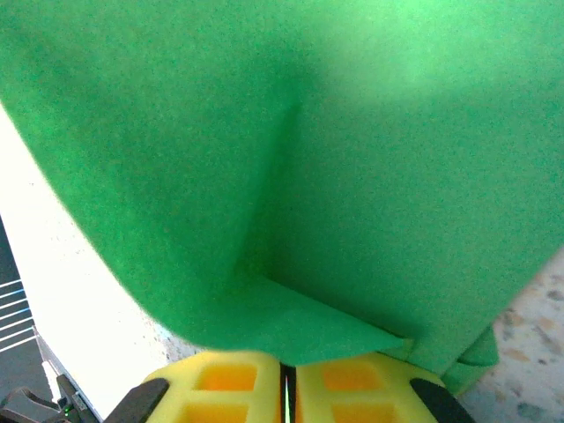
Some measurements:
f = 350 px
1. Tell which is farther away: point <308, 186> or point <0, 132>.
Probably point <0, 132>.
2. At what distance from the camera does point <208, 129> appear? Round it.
About 7 centimetres from the camera.
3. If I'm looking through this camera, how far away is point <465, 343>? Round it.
6 centimetres, roughly.
